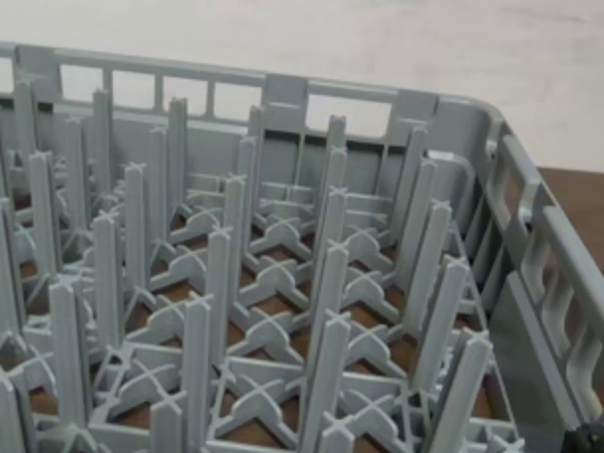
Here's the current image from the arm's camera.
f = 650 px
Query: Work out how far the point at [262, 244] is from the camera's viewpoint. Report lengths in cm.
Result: 43.2cm
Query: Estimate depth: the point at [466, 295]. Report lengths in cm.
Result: 40.8cm
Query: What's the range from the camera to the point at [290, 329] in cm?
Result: 35.6cm
